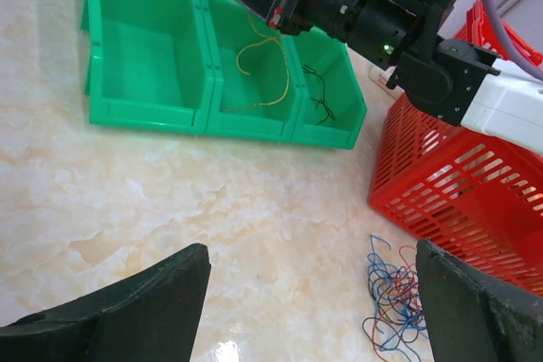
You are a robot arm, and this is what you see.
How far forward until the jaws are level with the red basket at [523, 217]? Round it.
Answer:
0.22 meters
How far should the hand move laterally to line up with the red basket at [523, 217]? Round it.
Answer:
Right 0.28 meters
